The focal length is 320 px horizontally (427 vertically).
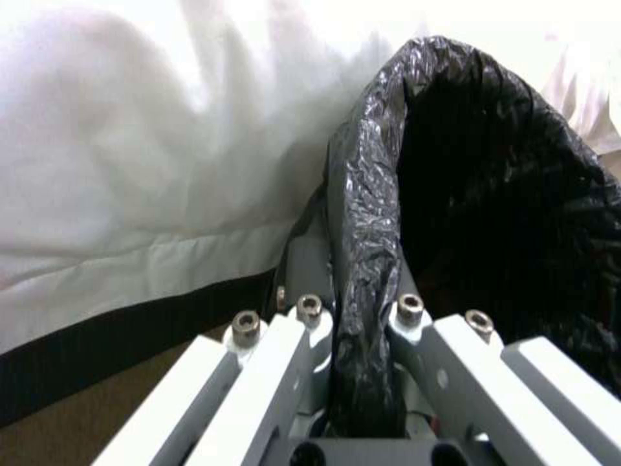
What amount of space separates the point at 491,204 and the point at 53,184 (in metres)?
0.220

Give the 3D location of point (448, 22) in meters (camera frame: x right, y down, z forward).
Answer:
(0.081, -0.090, 0.182)

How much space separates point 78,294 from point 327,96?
132 mm

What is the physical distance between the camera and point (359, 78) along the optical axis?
0.147 m

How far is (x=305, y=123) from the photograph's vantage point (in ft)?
0.458

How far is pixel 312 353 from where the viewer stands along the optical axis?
8.8cm

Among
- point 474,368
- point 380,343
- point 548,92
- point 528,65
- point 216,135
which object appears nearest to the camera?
point 474,368

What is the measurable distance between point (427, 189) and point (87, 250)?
181mm

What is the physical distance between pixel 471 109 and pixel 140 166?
0.162m

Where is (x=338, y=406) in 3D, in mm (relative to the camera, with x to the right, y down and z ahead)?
(9, 38, 92)

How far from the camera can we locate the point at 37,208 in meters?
0.096

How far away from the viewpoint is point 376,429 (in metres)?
0.086

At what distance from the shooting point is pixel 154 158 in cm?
11.1

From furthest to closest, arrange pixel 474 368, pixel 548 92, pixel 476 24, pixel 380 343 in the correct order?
pixel 548 92 > pixel 476 24 > pixel 380 343 > pixel 474 368

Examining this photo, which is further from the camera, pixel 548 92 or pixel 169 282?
pixel 548 92

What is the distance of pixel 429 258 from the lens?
0.719ft

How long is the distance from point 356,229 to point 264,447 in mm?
59

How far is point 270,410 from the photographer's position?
0.218ft

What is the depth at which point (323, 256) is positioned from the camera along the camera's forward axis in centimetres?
11.2

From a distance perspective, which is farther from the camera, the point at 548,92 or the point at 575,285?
the point at 548,92

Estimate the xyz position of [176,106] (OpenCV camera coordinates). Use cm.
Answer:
(-4.4, -3.1, 10.5)

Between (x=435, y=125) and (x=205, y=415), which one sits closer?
(x=205, y=415)

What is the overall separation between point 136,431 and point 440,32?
19.7 centimetres
